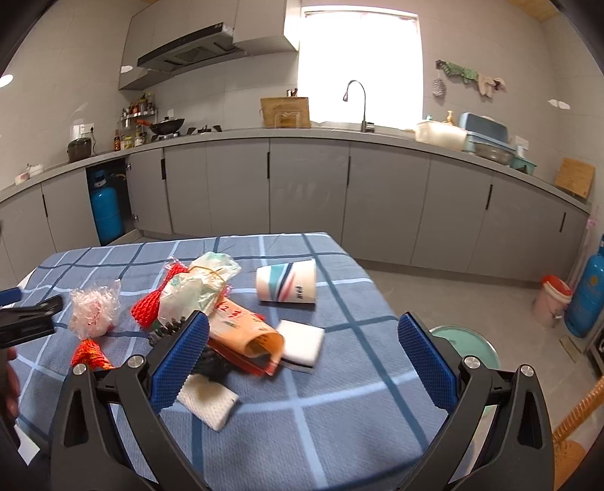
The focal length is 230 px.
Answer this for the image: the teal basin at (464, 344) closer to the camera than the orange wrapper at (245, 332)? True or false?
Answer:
false
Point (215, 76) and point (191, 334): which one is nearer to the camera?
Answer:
point (191, 334)
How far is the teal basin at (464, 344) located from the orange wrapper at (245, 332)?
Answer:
47.7 centimeters
